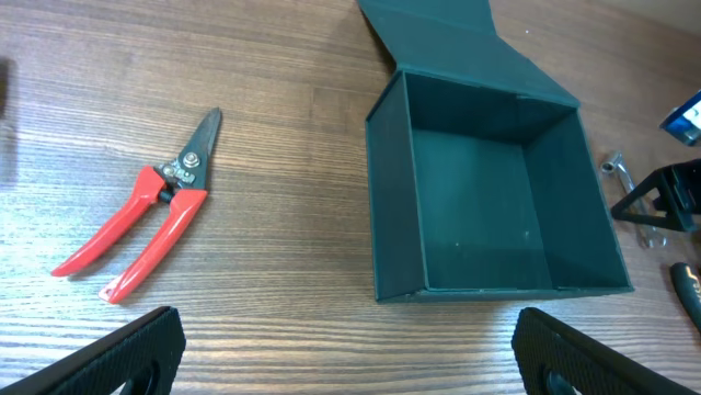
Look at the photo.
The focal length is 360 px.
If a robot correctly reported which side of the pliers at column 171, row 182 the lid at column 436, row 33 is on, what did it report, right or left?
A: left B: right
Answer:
B
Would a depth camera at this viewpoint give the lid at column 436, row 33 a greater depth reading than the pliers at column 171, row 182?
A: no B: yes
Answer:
B
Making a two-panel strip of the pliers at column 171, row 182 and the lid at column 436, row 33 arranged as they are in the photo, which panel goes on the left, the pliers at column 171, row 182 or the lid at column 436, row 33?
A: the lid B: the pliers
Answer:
B
